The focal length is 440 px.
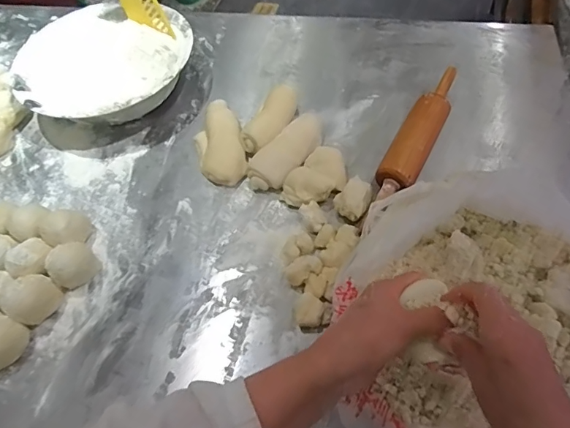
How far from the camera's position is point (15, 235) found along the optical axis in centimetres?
60.3

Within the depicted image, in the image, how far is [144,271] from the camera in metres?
0.595

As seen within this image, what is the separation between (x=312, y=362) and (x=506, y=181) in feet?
0.909

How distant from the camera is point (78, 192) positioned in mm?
672

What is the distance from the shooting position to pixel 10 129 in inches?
29.05

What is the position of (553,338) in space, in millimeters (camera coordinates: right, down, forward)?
(264, 120, 429)

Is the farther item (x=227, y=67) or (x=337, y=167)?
(x=227, y=67)

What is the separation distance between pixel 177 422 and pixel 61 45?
2.223ft

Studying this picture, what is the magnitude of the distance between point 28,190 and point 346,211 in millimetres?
475

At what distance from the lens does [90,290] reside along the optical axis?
0.591 meters

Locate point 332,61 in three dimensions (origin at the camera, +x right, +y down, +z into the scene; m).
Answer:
(0.087, -0.276, 0.775)

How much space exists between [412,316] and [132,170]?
0.476 metres

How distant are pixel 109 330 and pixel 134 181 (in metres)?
0.220

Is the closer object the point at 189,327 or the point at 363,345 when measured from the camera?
the point at 363,345

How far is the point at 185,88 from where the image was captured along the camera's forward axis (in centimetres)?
75.7

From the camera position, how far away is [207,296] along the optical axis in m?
0.569

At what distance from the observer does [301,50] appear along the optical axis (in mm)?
798

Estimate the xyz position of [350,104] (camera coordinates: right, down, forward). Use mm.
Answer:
(109, -181, 706)

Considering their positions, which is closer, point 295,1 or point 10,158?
point 10,158

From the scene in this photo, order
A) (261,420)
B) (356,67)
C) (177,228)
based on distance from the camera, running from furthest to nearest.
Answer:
(356,67)
(177,228)
(261,420)

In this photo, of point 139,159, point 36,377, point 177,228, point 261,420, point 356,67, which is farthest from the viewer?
point 356,67

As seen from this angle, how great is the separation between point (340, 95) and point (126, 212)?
378mm

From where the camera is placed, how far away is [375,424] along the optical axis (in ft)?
1.391
